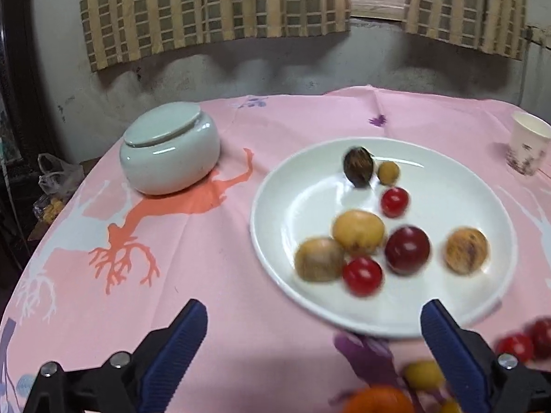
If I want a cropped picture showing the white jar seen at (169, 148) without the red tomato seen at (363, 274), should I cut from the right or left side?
right
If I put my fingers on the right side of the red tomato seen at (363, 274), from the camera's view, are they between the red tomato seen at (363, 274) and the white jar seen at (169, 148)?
no
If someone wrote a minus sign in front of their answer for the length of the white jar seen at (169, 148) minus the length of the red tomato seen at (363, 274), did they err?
yes
